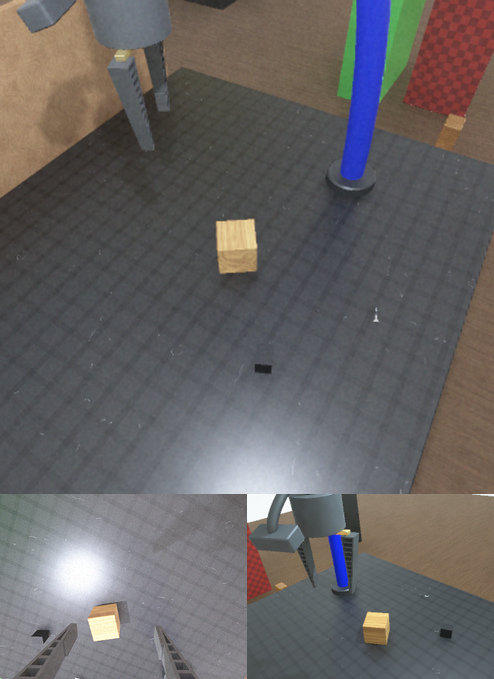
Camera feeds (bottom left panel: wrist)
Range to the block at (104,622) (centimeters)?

32.0 centimeters

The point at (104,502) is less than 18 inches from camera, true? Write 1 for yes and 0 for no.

1

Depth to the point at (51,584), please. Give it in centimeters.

35.7 centimeters

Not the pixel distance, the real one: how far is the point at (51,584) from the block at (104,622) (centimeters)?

15.9 centimeters

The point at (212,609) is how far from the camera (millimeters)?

370 millimeters

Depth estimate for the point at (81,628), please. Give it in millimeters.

393 millimeters

